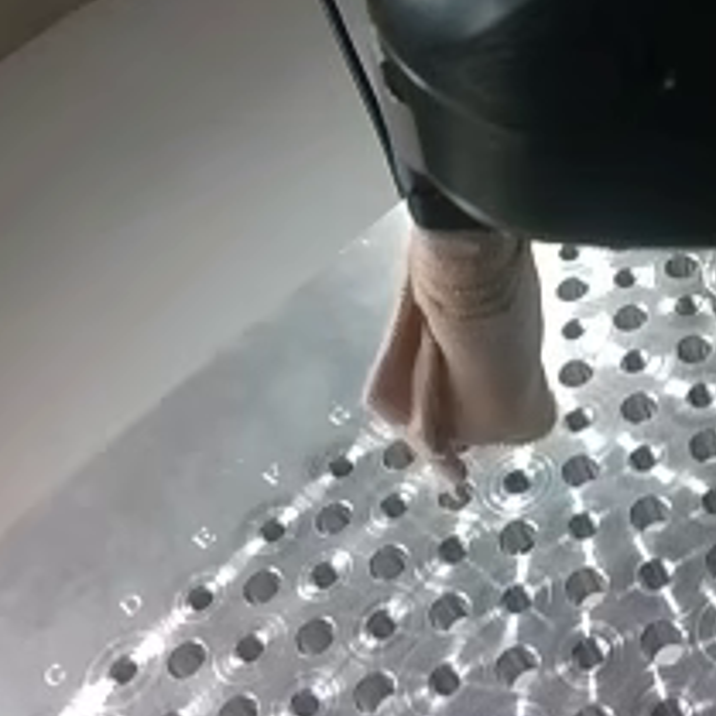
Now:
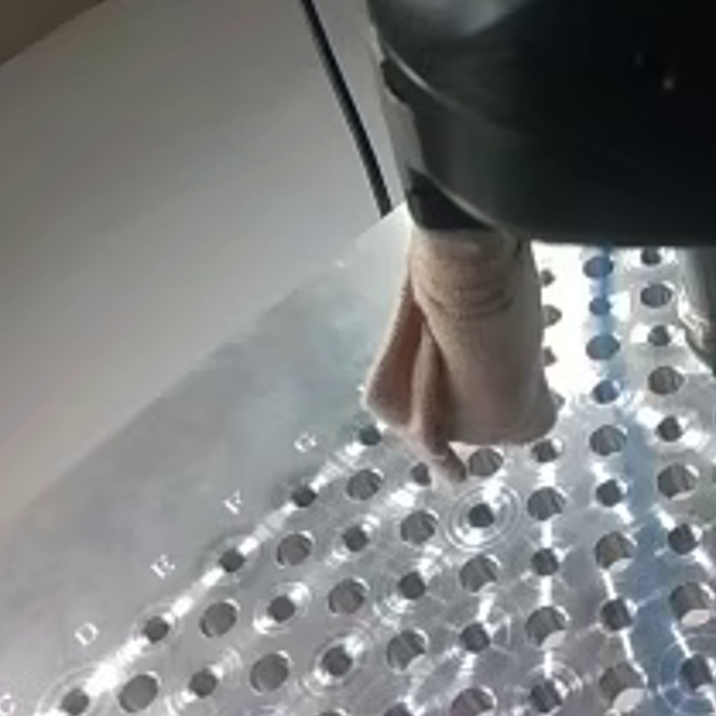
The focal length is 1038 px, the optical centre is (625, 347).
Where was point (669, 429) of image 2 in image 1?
[699, 396]
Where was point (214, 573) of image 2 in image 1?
[255, 543]
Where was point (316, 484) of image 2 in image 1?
[353, 455]
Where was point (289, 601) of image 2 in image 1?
[331, 567]
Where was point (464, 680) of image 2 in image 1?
[507, 639]
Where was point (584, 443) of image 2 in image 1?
[615, 411]
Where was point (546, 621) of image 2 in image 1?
[585, 582]
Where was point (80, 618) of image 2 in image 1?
[124, 589]
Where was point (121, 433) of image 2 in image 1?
[155, 410]
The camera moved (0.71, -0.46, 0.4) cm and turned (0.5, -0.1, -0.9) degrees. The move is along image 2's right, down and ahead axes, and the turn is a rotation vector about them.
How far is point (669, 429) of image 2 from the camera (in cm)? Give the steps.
Same point in image 1: (699, 396)
Lens distortion: small
Without the rotation = (699, 396) rotated by (-0.5, 0.1, 0.9) degrees = (700, 406)
Parallax in x = 700 - 669 = 31 px
Pixels from centre = 700 - 625 = 75 px
Depth = (focal length * move right - pixels from centre * move ahead) / parallax = (1038 * 0.71 - 75 * 0.4) / 31 = (736.98 - 30) / 31 = 706.98 / 31 = 22.8 cm
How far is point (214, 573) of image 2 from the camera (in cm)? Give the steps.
Same point in image 1: (255, 543)
Lens distortion: small
Without the rotation = (255, 543) rotated by (-0.5, 0.1, 0.9) degrees = (253, 546)
Parallax in x = 253 - 214 = 39 px
Pixels from centre = 253 - 625 = -372 px
Depth = (focal length * move right - pixels from centre * move ahead) / parallax = (1038 * 0.71 - (-372) * 0.4) / 39 = (736.98 - (-148.8)) / 39 = 885.78 / 39 = 22.7 cm
